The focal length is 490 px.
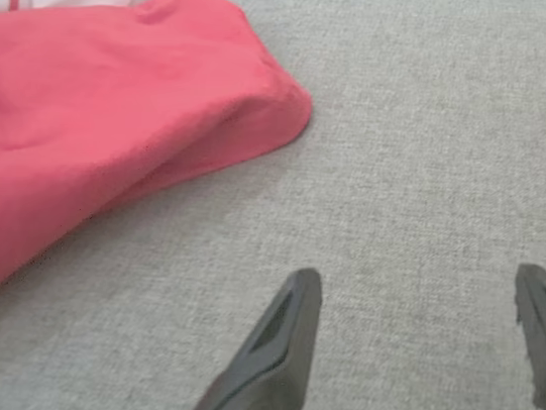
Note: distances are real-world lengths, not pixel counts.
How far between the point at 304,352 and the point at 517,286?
0.044m

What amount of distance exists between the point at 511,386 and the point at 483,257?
0.135 feet

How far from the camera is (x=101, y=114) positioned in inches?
7.54

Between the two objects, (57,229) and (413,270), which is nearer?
(413,270)

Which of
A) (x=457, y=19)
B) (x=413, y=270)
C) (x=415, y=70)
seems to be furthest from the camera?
(x=457, y=19)

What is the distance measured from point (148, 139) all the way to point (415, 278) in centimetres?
9.1

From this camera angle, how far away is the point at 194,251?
16.8 cm

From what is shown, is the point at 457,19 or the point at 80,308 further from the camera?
the point at 457,19

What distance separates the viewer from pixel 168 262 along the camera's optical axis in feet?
0.549

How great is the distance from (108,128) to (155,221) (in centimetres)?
3.2

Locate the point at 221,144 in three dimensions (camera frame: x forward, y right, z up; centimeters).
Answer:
(18.5, -1.7, 2.1)

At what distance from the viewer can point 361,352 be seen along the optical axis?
13.2cm

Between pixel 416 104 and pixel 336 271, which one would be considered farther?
pixel 416 104

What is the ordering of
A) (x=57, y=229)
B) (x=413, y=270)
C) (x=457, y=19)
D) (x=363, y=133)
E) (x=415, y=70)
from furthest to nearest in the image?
(x=457, y=19) → (x=415, y=70) → (x=363, y=133) → (x=57, y=229) → (x=413, y=270)

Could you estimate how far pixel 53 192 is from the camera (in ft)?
0.521

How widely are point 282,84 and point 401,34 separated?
0.087 meters

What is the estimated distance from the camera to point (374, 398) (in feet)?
0.406

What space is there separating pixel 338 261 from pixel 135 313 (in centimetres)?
6.1

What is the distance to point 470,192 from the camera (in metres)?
0.159

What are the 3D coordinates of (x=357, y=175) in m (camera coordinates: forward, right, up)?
(0.176, 0.030, 0.011)

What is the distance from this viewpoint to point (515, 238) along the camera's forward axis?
14.3 centimetres

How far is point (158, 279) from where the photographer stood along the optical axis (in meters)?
0.164

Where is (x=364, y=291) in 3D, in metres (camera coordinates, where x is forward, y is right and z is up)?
(0.144, 0.026, -0.025)
